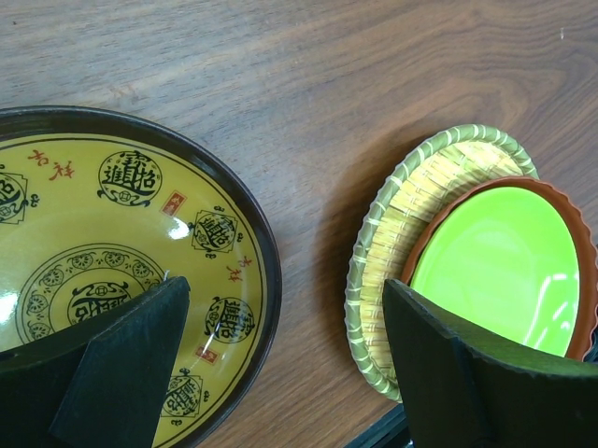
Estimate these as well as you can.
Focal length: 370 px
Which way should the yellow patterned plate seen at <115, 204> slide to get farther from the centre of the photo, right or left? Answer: left
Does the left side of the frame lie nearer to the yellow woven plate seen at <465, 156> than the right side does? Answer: no
